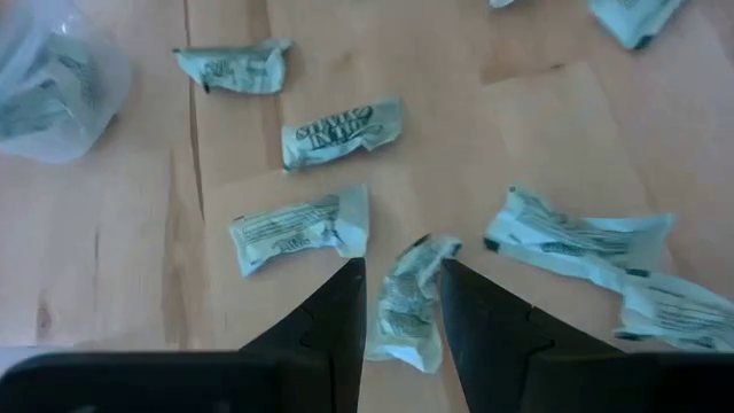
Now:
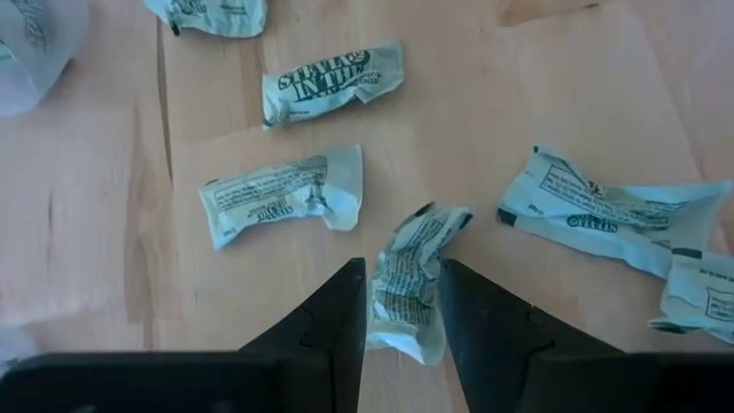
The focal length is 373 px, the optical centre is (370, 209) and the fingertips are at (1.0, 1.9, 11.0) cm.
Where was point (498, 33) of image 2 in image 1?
[481, 90]
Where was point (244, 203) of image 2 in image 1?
[269, 237]
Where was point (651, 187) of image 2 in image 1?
[609, 219]
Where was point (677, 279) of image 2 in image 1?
[631, 295]
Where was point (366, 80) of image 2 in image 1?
[370, 132]
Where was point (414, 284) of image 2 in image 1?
[414, 303]
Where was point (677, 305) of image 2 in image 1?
[632, 317]
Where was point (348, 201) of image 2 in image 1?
[357, 233]
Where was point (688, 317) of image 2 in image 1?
[643, 326]
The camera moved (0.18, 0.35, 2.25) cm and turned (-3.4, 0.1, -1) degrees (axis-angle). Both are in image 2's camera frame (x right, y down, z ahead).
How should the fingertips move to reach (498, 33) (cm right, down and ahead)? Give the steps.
Match in image 1: (481, 90)
Lens distortion: small
Corrected for the turn = (481, 90) rotated by (3.4, -0.1, 1) degrees = (485, 67)
Shift in y = 67 - 33 = 34 px
Pixels from centre = 67 - 209 = -142 px
Depth = (focal length × move down - pixels from centre × move ahead) / shift = (373 × 0.35 - (-142) × 2.25) / 34 = (130.55 - (-319.5)) / 34 = 450.05 / 34 = 13.2 cm
Right of the camera = (x - centre x) × depth / focal length = (498 - 370) × 13.2 / 373 = 4.5 cm
Down from the camera = (y - centre y) × depth / focal length = (33 - 209) × 13.2 / 373 = -6.2 cm
From the fingertips = (right, down, depth) - fingertips = (4.5, -6.2, 13.2) - (1.0, 1.9, 11.0) = (3.5, -8.1, 2.2) cm
Between the fingers? no
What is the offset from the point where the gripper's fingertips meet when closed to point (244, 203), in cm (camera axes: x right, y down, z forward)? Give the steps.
Match in image 1: (269, 237)
Lens distortion: small
Corrected for the turn = (269, 237) rotated by (3.4, -0.1, 1) degrees = (268, 213)
Shift in x = 268 - 244 = 24 px
Pixels from centre = 268 - 370 = -102 px
Depth = (focal length × move right - pixels from centre × move ahead) / shift = (373 × 0.18 - (-102) × 2.25) / 24 = (67.14 - (-229.5)) / 24 = 296.64 / 24 = 12.4 cm
Right of the camera = (x - centre x) × depth / focal length = (244 - 370) × 12.4 / 373 = -4.2 cm
Down from the camera = (y - centre y) × depth / focal length = (203 - 209) × 12.4 / 373 = -0.2 cm
From the fingertips = (right, down, depth) - fingertips = (-4.2, -0.2, 12.4) - (1.0, 1.9, 11.0) = (-5.2, -2.1, 1.4) cm
Between the fingers? no
